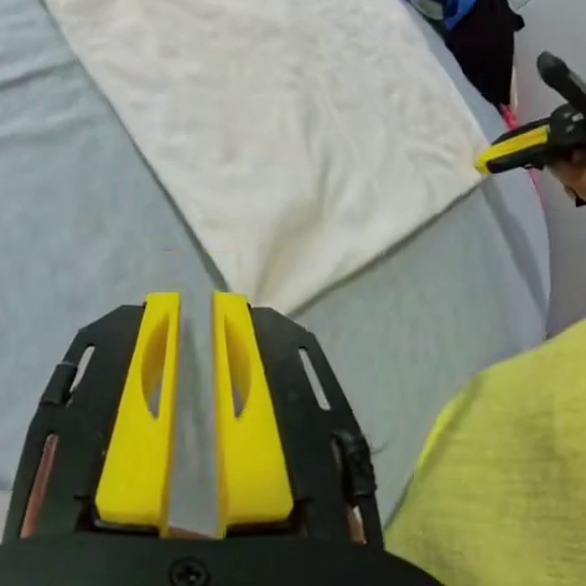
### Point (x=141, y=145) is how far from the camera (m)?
0.217m

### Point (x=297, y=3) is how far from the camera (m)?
0.373m

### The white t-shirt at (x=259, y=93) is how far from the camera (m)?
0.284m

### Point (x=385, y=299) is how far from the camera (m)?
0.347m

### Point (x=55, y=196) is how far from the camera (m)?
0.181m

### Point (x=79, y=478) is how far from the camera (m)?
0.054m

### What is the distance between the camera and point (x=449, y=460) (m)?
0.325m

